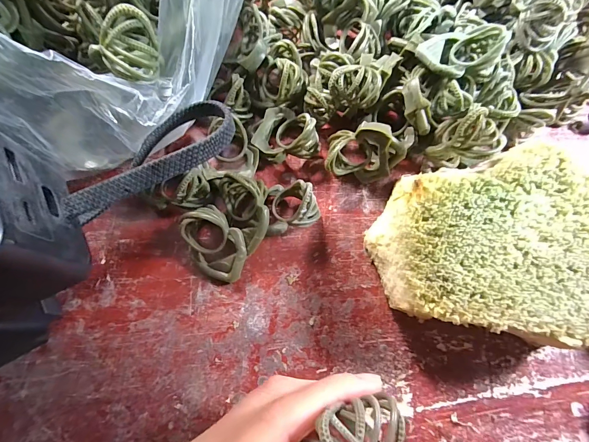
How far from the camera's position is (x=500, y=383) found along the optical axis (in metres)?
0.169

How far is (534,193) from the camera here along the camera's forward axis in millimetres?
158

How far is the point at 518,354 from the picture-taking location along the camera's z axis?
174mm

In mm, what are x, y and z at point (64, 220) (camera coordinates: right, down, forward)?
(-87, 0, 120)

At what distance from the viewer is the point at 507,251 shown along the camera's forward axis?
0.147 meters

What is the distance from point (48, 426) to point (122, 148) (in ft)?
0.459

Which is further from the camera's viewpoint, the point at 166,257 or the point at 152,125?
the point at 166,257

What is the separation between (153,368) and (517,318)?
0.575 ft

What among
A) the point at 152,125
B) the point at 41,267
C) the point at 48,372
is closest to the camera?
the point at 41,267

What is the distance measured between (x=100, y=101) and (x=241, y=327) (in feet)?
0.408

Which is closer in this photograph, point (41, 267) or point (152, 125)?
point (41, 267)

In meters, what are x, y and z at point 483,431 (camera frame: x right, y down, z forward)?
(0.096, 0.107, 0.162)

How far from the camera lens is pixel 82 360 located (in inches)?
6.47

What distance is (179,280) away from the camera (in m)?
0.177

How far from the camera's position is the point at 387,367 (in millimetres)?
169

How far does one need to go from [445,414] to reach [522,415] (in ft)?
0.135

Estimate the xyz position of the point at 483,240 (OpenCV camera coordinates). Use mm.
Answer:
(88, 9, 147)

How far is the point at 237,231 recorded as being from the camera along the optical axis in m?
0.170

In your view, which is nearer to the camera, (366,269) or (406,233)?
(406,233)

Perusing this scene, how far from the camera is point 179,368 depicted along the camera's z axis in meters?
0.164

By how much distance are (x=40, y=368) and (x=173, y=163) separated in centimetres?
13.1

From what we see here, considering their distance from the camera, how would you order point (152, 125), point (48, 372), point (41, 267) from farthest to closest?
point (48, 372)
point (152, 125)
point (41, 267)

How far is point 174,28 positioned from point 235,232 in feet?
0.329
